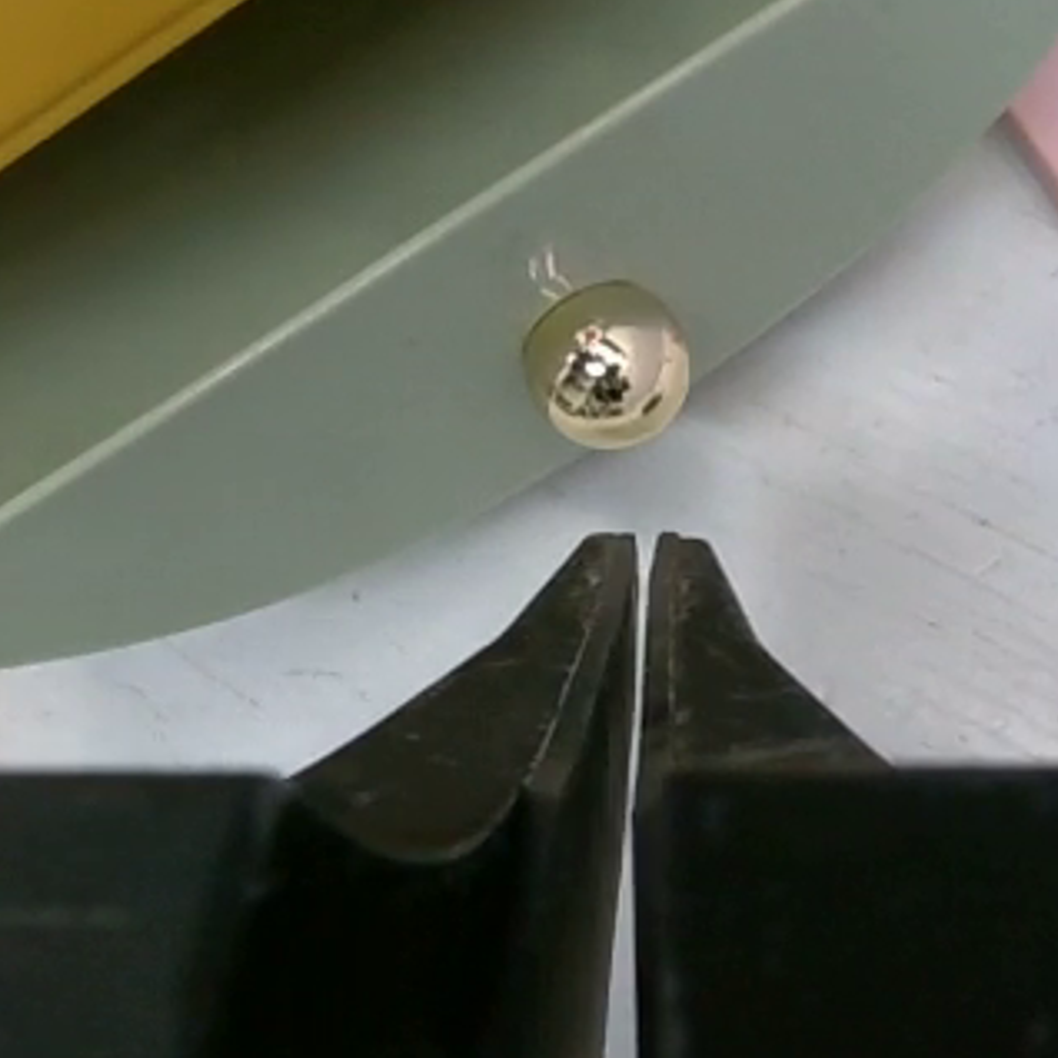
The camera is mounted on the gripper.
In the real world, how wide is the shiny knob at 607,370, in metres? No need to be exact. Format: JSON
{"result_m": 0.02}
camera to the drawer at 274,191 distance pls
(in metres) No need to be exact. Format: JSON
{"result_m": 0.21}
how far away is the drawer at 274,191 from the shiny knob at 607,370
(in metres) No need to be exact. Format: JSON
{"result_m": 0.08}
